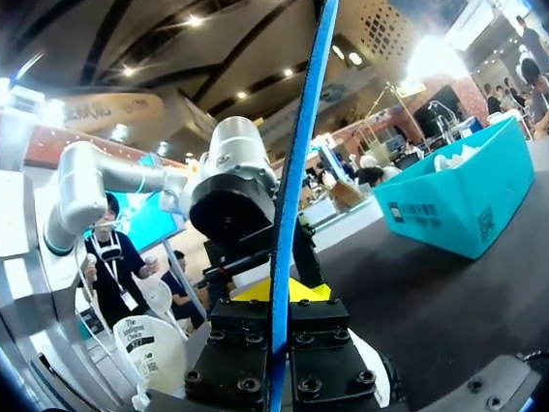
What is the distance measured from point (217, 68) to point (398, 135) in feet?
18.472

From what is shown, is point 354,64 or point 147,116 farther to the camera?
point 354,64

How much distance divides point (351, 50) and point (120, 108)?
6.692 metres

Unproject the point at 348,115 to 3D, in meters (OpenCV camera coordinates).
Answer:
(2.464, -3.057, 6.077)

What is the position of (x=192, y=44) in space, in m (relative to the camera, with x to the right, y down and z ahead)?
(-1.897, -3.633, 3.252)

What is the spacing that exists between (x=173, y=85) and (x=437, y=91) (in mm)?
7269

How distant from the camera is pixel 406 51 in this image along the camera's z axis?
11.783ft

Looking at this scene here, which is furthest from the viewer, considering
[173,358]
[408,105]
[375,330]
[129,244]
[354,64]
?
[354,64]

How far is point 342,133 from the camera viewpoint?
621.2cm

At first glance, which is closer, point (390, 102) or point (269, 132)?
point (390, 102)

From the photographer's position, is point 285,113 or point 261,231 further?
point 285,113

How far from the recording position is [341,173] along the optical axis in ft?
8.627

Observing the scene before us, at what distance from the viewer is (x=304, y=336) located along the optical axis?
0.063 meters

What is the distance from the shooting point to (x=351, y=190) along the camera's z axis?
52.73 inches

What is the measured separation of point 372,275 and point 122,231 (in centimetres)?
170.4

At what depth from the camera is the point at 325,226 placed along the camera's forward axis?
1251 millimetres

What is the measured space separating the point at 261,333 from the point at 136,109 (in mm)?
4905

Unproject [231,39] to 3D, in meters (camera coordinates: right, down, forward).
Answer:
(-1.062, -4.010, 3.606)

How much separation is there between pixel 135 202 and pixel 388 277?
1.662 metres

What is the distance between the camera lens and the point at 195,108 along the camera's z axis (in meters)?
5.126

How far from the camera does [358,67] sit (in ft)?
16.533

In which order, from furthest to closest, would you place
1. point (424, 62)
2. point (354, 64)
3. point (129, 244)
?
point (354, 64)
point (424, 62)
point (129, 244)

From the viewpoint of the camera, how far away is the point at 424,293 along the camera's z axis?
0.208m
